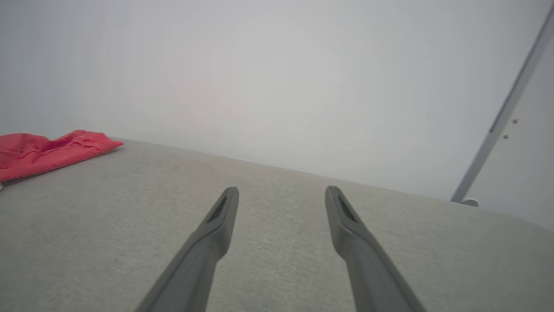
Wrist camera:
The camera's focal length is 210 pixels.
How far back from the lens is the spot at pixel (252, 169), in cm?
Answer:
roughly 39 centimetres
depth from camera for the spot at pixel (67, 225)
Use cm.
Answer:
roughly 24 centimetres
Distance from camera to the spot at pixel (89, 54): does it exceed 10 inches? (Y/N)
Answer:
Y
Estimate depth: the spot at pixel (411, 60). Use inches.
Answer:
roughly 16 inches
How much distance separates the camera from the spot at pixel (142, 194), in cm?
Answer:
roughly 30 centimetres
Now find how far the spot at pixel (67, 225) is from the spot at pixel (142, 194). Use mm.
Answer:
roughly 86 millimetres
